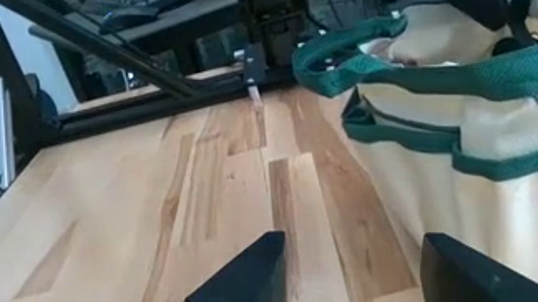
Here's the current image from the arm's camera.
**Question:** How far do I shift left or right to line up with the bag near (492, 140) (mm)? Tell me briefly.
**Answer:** Just about 65 mm right.

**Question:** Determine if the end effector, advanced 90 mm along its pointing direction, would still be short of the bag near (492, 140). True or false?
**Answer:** True.

